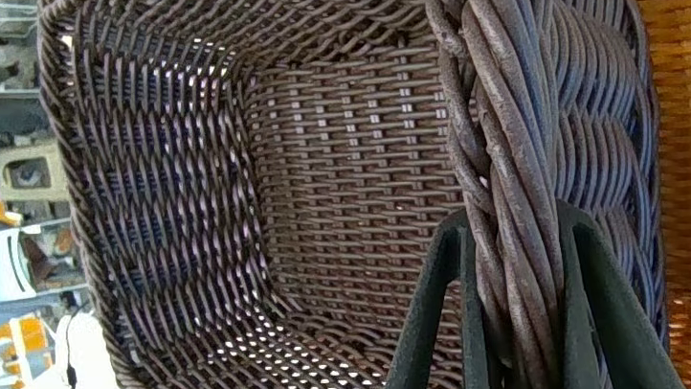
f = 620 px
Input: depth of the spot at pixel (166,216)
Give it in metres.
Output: 0.350 m
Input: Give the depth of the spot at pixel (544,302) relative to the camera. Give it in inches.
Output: 4.1 in
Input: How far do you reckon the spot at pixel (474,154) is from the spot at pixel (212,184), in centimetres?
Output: 27.8 cm
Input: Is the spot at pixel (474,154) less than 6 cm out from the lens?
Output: no
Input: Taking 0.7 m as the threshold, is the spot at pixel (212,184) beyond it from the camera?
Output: no
